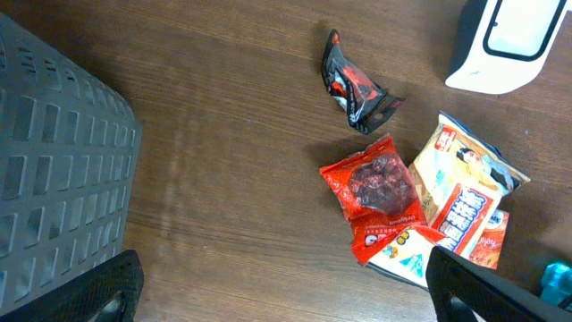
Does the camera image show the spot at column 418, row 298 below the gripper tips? yes
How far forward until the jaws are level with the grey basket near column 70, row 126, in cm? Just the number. 13.7
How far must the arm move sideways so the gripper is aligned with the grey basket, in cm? 16.4 left
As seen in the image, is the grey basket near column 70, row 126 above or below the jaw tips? above
